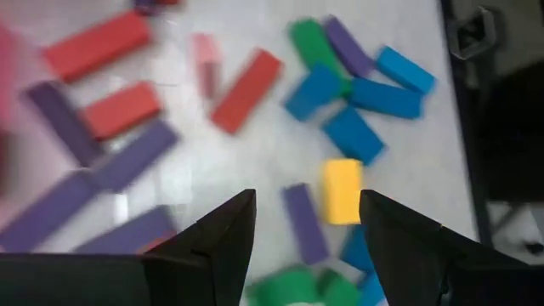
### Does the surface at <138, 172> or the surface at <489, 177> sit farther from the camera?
The surface at <489, 177>.

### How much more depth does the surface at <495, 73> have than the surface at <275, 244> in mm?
Approx. 48mm.

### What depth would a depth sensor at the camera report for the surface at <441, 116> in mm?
Approx. 337mm.

